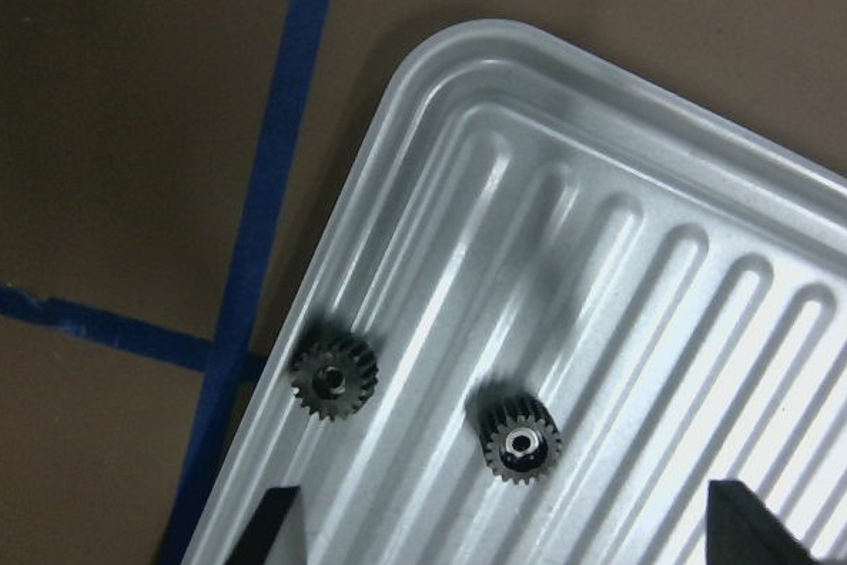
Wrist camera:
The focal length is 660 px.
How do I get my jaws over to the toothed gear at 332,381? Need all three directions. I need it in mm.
44 mm to the left, 23 mm up, 20 mm forward

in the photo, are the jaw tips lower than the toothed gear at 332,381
yes

